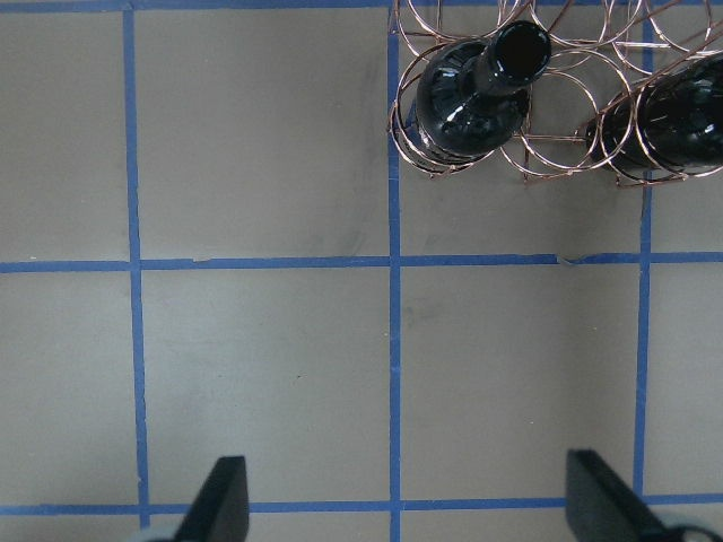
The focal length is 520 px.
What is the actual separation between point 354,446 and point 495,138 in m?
0.33

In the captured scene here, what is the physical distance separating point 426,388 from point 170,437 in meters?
0.25

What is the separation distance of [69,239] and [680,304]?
581 mm

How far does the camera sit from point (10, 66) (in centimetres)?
47.7

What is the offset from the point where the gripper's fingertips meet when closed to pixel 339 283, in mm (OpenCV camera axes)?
(-38, -45, 334)

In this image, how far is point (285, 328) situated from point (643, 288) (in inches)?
13.48

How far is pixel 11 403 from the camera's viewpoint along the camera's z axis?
0.50 meters

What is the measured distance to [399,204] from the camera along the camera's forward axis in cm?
48.9

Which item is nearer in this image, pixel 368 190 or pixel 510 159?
pixel 510 159

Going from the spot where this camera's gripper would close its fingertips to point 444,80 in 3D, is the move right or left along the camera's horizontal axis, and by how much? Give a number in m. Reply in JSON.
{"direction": "right", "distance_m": 0.036}

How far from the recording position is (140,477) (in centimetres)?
50.4

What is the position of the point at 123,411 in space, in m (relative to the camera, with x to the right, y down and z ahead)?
(-0.235, 0.138, 0.500)

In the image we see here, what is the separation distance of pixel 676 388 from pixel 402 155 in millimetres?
347

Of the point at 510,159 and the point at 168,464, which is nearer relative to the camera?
the point at 510,159

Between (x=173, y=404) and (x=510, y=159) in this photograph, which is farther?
(x=173, y=404)

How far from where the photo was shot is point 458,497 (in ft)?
1.67

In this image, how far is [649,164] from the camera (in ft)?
1.30

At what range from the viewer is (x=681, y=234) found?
19.37 inches

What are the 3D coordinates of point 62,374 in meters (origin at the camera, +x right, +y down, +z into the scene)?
(-0.292, 0.102, 0.497)

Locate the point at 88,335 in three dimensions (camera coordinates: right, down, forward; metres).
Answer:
(-0.265, 0.065, 0.495)

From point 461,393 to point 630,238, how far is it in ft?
0.71

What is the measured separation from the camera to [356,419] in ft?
1.65

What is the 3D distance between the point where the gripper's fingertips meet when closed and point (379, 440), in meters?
0.36

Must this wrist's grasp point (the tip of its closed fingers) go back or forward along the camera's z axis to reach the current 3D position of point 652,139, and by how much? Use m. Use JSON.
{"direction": "forward", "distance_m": 0.210}

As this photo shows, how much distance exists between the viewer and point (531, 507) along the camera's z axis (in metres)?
0.51
